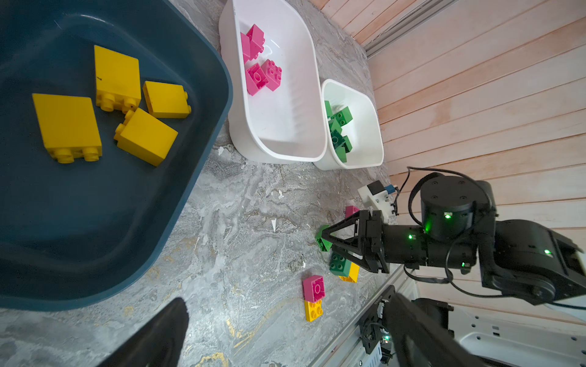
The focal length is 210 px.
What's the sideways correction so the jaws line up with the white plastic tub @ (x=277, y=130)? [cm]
Left: 1.1 centimeters
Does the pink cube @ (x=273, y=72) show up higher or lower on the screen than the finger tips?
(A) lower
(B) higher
B
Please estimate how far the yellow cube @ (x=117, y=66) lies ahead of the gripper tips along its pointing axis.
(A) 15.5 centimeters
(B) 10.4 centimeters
A
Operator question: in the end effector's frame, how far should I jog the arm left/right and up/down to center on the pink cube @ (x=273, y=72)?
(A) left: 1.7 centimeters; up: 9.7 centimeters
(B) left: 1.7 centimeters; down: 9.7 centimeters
A
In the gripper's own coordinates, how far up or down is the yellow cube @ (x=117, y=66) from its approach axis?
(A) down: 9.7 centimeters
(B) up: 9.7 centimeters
B
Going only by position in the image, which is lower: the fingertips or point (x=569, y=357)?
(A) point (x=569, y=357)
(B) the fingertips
A
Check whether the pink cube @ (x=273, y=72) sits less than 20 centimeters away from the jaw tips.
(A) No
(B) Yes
A
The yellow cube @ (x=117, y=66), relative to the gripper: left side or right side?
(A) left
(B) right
A
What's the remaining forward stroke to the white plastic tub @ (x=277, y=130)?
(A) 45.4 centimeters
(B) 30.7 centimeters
B
